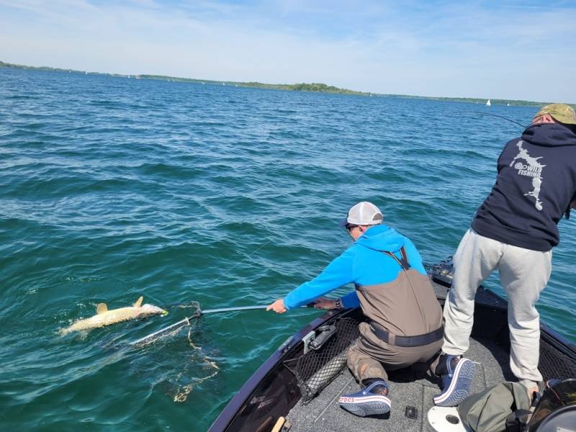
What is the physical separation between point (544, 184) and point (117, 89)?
257 feet

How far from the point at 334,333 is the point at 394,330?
85 cm

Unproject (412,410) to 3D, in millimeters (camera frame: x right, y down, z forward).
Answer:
(1184, 1856, 3730)

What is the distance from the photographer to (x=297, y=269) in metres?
9.18

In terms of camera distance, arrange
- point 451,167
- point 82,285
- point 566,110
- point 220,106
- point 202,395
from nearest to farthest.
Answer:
point 566,110 < point 202,395 < point 82,285 < point 451,167 < point 220,106

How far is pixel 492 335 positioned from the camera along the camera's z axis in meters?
4.86

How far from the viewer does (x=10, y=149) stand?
55.9 feet

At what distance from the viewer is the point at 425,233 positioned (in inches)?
460

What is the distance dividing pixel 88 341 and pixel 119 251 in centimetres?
306

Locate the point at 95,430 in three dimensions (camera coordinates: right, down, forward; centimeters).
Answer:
(-243, 271, 495)

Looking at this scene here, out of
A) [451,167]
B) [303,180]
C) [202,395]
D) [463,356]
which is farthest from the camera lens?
[451,167]

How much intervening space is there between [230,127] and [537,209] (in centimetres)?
2958

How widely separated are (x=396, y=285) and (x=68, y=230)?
940 cm

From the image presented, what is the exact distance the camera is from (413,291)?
3.60m

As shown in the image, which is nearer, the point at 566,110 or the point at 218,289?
the point at 566,110

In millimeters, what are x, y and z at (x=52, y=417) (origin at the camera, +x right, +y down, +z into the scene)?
(-3078, 2627, 5109)

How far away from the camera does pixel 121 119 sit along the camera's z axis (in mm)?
29172

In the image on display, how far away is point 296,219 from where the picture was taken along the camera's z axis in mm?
12039

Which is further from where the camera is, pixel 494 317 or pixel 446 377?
pixel 494 317

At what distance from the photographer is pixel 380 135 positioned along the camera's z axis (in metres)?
32.5

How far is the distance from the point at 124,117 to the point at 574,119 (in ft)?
107

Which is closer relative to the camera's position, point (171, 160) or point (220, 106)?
point (171, 160)

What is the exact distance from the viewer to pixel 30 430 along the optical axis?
491 centimetres
